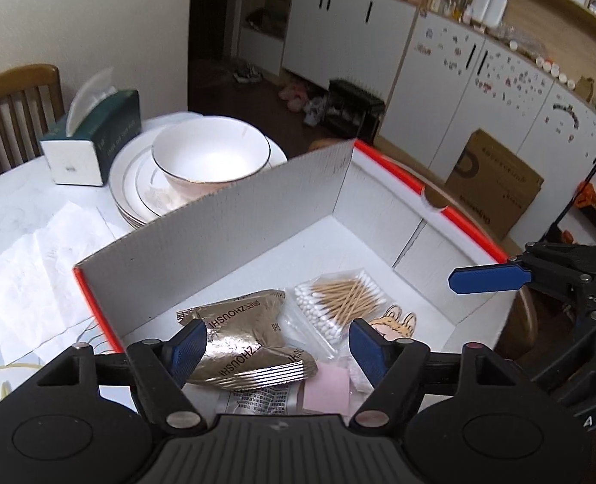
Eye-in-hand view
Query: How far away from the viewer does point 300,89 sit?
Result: ~225.8 centimetres
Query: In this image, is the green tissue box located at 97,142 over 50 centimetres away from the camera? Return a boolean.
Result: false
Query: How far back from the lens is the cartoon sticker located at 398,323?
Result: ~27.4 centimetres
